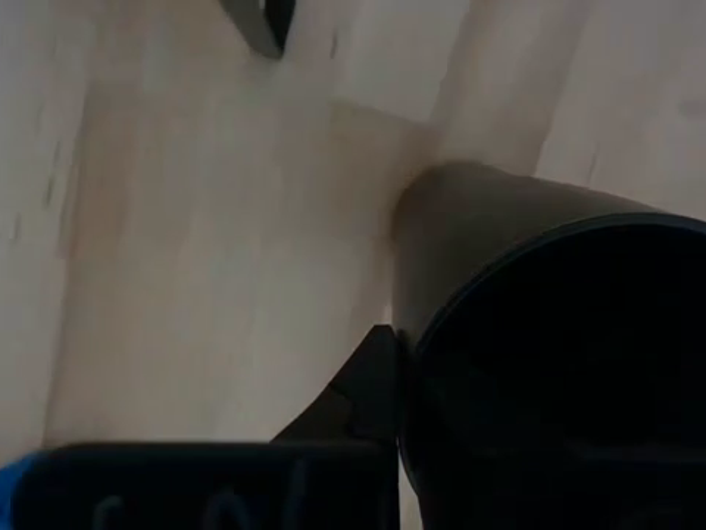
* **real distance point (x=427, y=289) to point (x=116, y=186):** 14.9 cm
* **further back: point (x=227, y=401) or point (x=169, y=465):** Point (x=227, y=401)
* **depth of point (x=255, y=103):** 19.0 cm
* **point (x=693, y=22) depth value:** 20.1 cm
